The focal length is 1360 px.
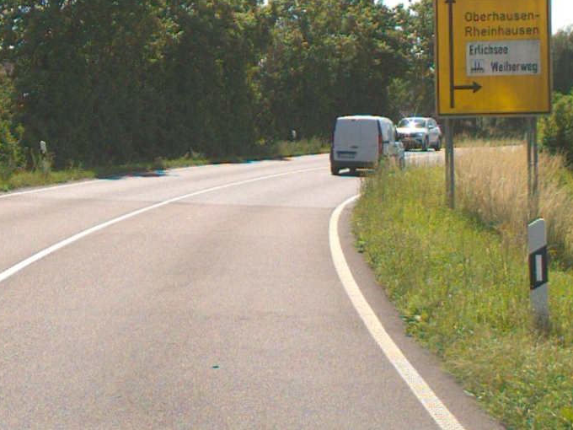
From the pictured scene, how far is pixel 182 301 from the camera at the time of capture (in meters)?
12.2

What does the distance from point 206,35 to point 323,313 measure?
4028cm

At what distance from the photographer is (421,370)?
30.0ft

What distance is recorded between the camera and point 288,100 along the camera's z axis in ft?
212

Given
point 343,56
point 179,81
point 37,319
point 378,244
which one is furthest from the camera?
point 343,56

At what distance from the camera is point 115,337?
997 centimetres

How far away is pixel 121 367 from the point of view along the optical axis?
28.8ft

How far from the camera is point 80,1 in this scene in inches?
1589

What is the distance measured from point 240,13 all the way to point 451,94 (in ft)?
106

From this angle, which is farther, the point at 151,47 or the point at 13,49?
the point at 151,47

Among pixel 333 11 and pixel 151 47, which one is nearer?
pixel 151 47

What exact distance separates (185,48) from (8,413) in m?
45.9

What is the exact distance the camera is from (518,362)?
8.45 meters

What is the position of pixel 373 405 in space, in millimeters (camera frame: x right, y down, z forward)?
(483, 1023, 7921)

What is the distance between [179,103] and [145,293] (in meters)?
39.6

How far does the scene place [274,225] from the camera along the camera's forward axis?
22187 mm

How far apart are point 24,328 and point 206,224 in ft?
38.2

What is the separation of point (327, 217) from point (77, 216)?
176 inches

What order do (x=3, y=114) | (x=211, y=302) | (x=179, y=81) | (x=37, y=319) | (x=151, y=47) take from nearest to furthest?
1. (x=37, y=319)
2. (x=211, y=302)
3. (x=3, y=114)
4. (x=151, y=47)
5. (x=179, y=81)

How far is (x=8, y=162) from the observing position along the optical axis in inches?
1197

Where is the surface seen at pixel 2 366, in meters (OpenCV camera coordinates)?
(-1.82, 0.93, 8.66)

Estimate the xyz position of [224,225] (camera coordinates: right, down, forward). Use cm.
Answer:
(-99, 16, 2192)

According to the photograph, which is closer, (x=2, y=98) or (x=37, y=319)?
(x=37, y=319)
